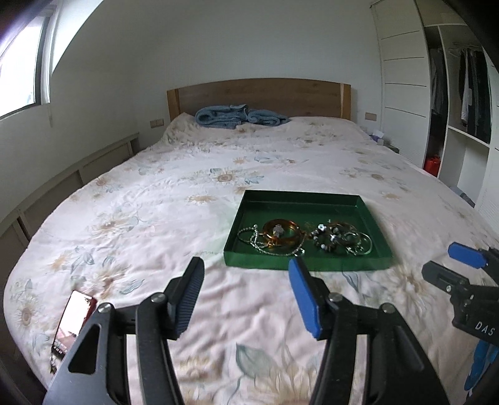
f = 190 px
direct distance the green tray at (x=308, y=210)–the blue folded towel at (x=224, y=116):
1.244 m
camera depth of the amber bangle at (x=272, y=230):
0.378 m
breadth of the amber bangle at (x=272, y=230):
0.085 m
